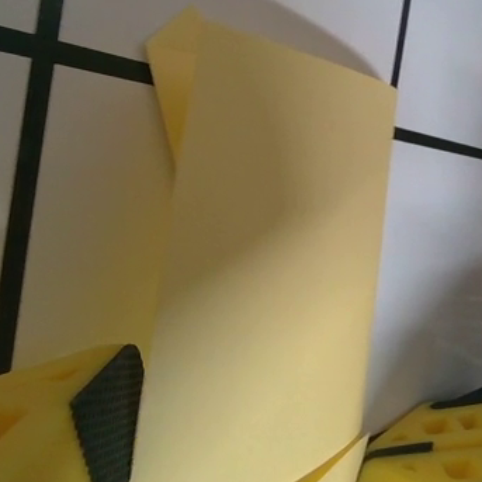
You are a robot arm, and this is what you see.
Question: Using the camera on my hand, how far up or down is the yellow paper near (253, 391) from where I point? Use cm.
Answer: 2.0 cm down

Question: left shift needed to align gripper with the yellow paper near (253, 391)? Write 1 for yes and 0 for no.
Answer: 1

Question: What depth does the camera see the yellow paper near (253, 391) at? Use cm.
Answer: 11.4 cm

